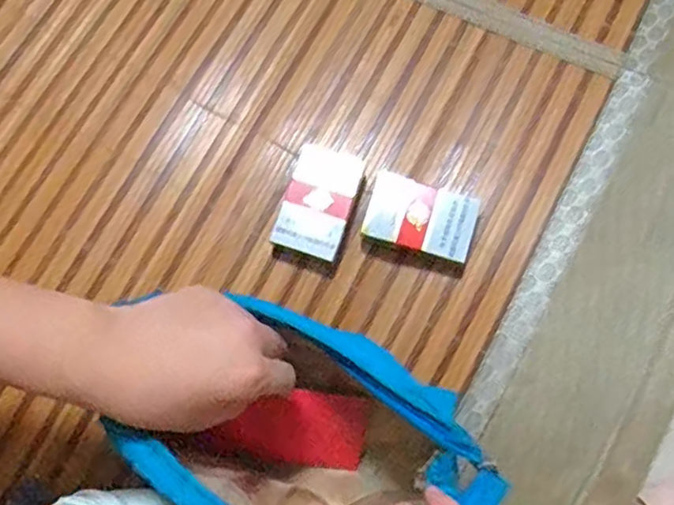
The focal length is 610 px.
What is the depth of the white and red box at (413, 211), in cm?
50.3
